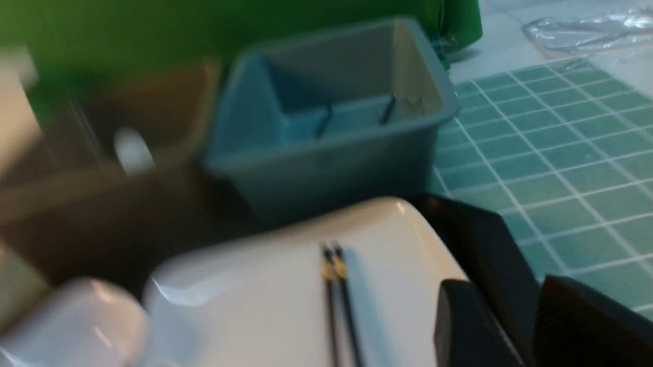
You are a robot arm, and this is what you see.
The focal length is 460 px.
depth of the spot at pixel (607,65)
Use meters. Leave out the unit. -> 0.556
How far from the camera would you say the spot at pixel (355,156) is? Use meters. Leave out the unit. -> 0.382
How far is the spot at pixel (409,108) from me, looking through this camera? Use meters. Leave out the unit. -> 0.535
What's the distance between the spot at pixel (409,108) and the spot at pixel (449,221)? Use meters. Leave out the unit. -> 0.207
Next, the distance between the spot at pixel (398,268) and the spot at pixel (355,156). Use meters. Leave out the unit. -> 0.101
